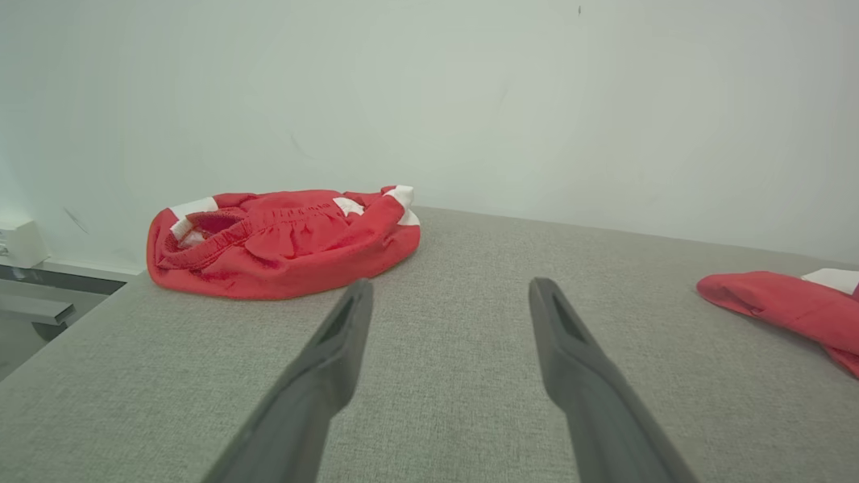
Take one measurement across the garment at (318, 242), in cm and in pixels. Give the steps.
True span ≈ 24.4 cm
Edges: (146, 251), (419, 238)
Apparent span = sqrt((419 - 146)^2 + (251 - 238)^2) = 273 px
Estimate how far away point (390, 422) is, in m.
0.223
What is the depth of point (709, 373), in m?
0.270
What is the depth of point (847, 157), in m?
0.577
